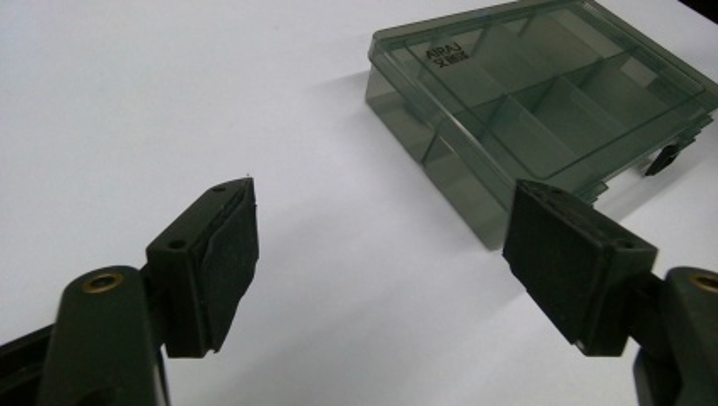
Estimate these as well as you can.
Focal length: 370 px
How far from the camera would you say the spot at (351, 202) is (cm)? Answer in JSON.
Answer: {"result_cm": 19.5}
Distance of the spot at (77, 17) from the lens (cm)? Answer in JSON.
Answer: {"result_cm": 23.4}
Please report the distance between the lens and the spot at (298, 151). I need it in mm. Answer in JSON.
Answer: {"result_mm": 208}
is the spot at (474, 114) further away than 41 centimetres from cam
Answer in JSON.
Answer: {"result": false}
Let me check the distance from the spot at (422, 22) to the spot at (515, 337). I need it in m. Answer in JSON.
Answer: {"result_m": 0.183}
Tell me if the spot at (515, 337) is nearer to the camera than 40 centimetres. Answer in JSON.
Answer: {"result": true}
